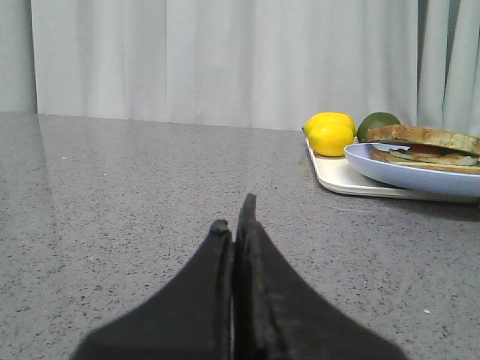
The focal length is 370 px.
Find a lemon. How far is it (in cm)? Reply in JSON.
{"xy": [328, 136], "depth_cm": 57.4}
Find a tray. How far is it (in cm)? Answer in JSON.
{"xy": [337, 176], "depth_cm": 51.0}
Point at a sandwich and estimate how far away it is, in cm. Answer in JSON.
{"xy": [440, 150], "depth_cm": 46.8}
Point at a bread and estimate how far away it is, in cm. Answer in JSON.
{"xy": [391, 134], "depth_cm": 45.6}
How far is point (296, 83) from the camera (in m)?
0.762
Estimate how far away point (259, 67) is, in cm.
75.6
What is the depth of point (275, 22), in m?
0.731
